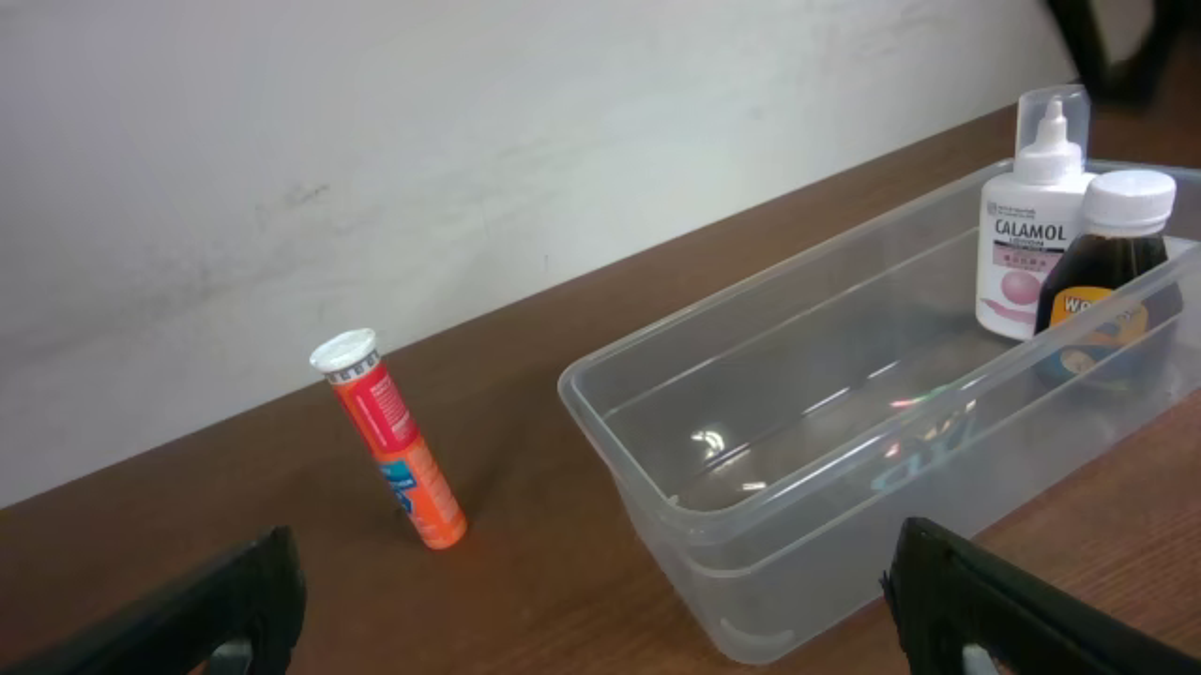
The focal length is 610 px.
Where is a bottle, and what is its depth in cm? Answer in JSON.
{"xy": [1033, 197], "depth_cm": 32.0}
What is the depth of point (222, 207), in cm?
51.5
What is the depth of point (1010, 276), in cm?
34.8
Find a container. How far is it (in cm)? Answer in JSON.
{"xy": [815, 411], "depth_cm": 36.8}
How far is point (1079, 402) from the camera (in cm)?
26.9
